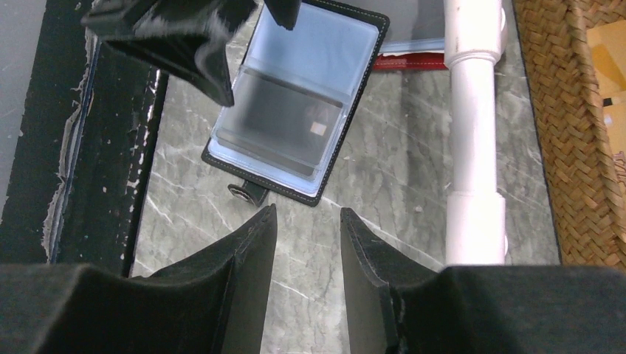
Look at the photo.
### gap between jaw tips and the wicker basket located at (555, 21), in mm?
About 207 millimetres.

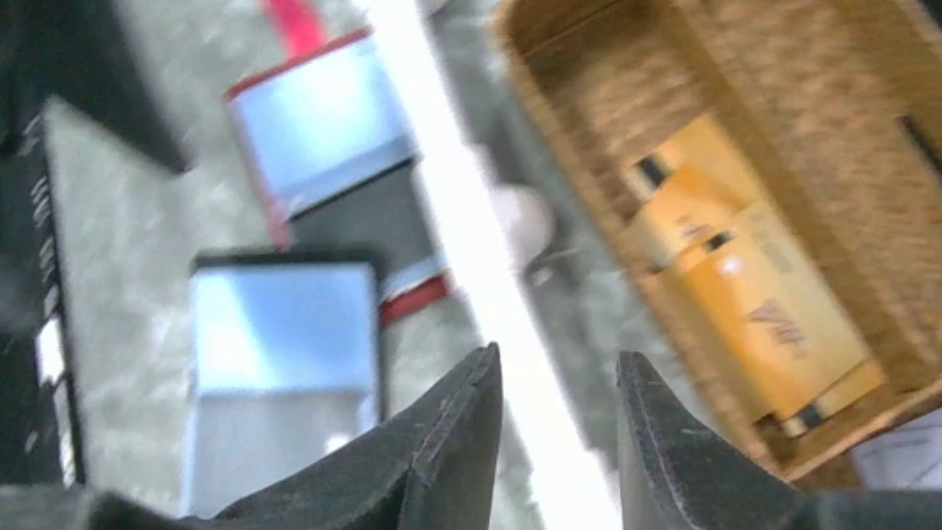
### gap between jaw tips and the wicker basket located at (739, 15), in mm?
About 322 millimetres.

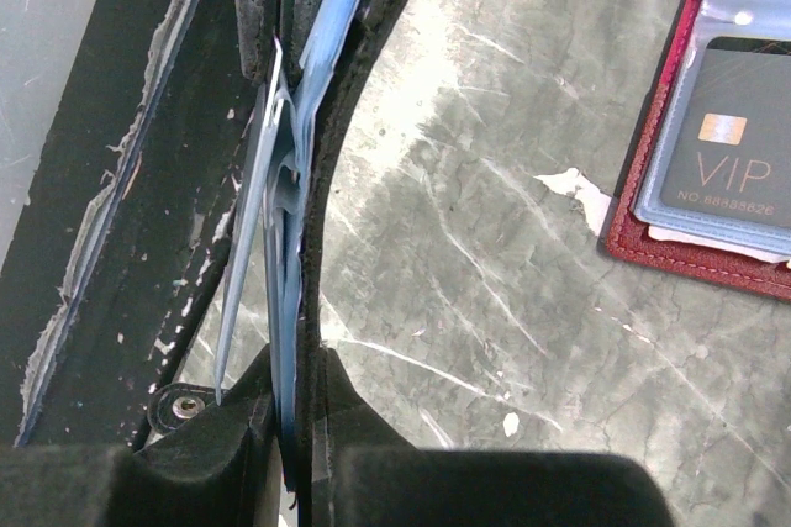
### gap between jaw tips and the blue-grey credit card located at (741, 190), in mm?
About 143 millimetres.

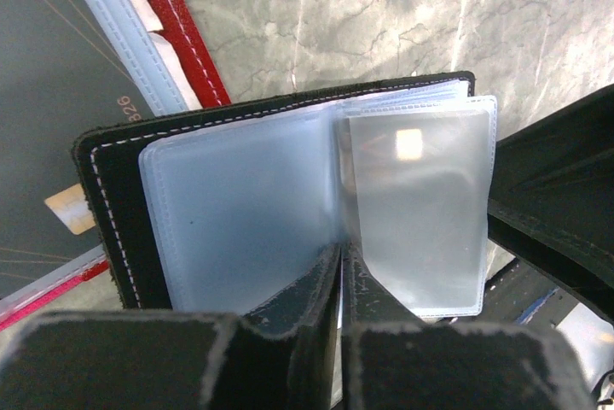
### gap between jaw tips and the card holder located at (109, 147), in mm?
About 89 millimetres.

